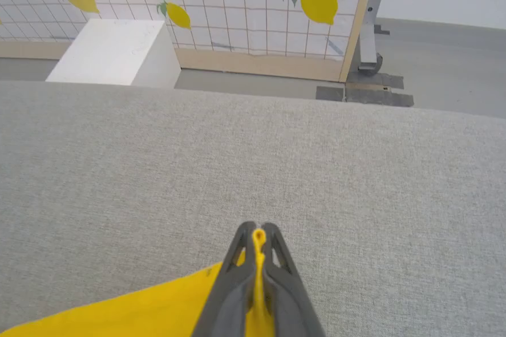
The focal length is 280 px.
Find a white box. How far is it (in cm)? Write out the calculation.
Pixel: (117, 52)
Opposite edges: (67, 49), (175, 55)
Apparent size = √((175 − 67)² + (55 − 49)²) = 108 px
Physical size ≈ 26.3 cm
Distance from the camera = focal length × physical size ÷ apparent size = 280 × 26.3 ÷ 108 = 68.2 cm
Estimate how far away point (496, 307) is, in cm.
17.9
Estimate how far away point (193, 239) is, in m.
0.21
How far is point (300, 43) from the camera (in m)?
0.68
